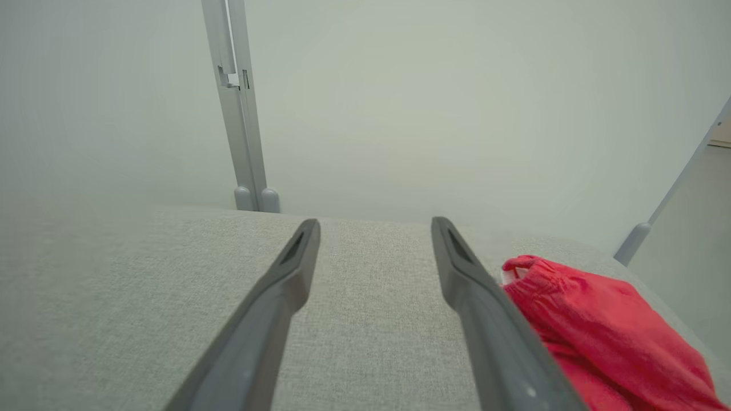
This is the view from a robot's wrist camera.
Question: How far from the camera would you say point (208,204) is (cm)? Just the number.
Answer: 71.2

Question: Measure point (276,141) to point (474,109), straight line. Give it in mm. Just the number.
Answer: 426

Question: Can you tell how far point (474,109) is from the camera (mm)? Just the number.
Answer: 566

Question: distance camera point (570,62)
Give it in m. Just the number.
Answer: 0.515

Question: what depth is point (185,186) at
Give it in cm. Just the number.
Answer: 69.0

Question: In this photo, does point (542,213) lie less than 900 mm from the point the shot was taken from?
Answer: yes

